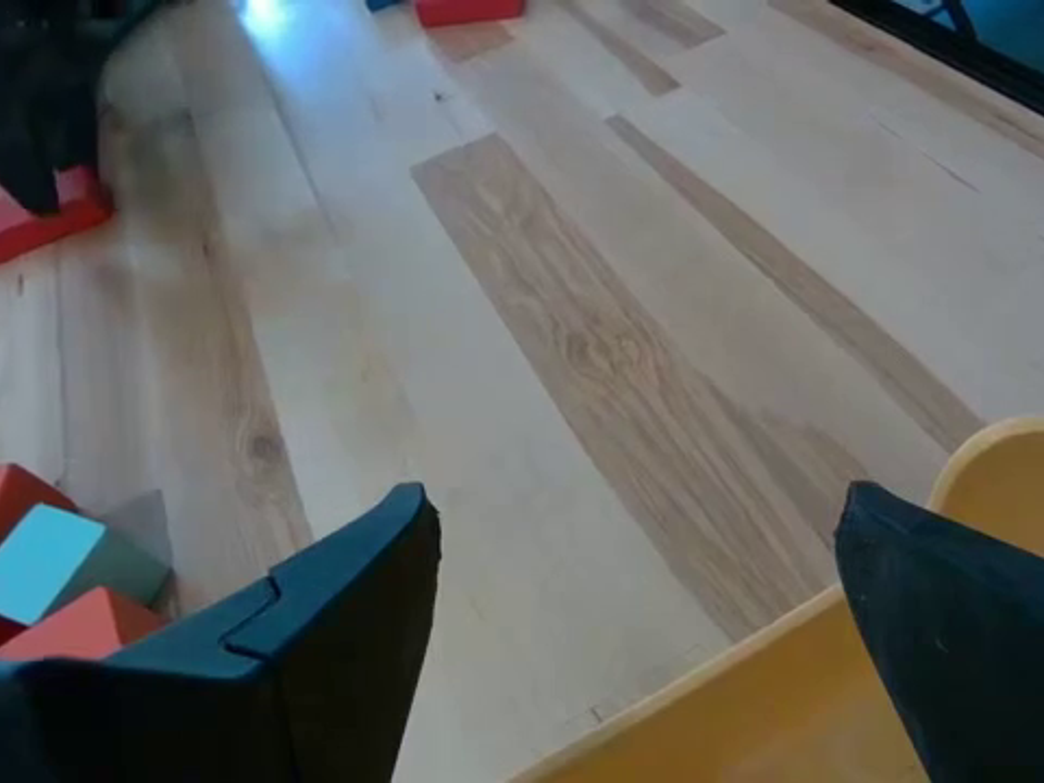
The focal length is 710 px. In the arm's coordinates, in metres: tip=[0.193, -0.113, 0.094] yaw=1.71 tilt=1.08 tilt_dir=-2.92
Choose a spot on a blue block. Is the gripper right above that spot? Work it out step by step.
Blue block: at (66, 555)
Spot straight below the gripper: (666, 709)
Gap right in the image ≈ -0.161 m
Gap up in the image ≈ 0.036 m
Image right, in the arm's axes = (cos(yaw), sin(yaw)) = (cos(1.71), sin(1.71)) = (-0.139, 0.990)
Image up, in the arm's axes = (-sin(yaw), cos(yaw)) = (-0.990, -0.139)
Move = gap right * image right + gap up * image up = -0.161 * (-0.139, 0.990) + 0.036 * (-0.990, -0.139) = (-0.013, -0.164) m
Target = tip + move = (0.193, -0.113) + (-0.013, -0.164) = (0.180, -0.277) m
Distance to move = sqrt((-0.013)^2 + (-0.164)^2) = 0.165 m
Lined up (within 0.02 m)? 0.165 >= 0.02, so no
